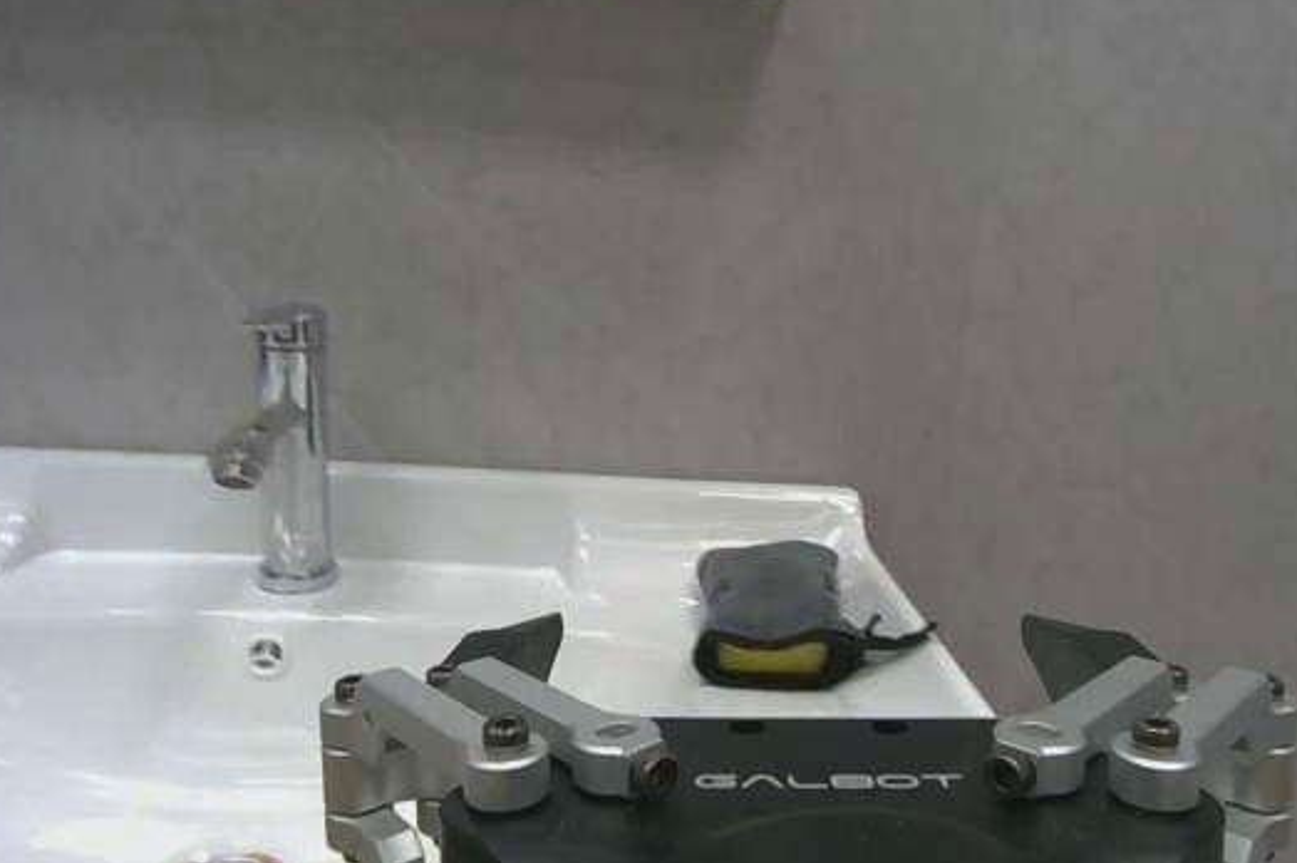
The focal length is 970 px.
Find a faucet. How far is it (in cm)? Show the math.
Position in the image: (298, 534)
Opposite edges: (264, 311), (275, 591)
Size in the image = √((275 − 264)² + (591 − 311)²) = 280 px
True size ≈ 19.1 cm
Distance = focal length × true size / size in the image = 970 × 19.1 / 280 = 66.2 cm
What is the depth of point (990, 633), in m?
0.83
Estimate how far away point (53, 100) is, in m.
0.65
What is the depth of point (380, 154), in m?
0.69
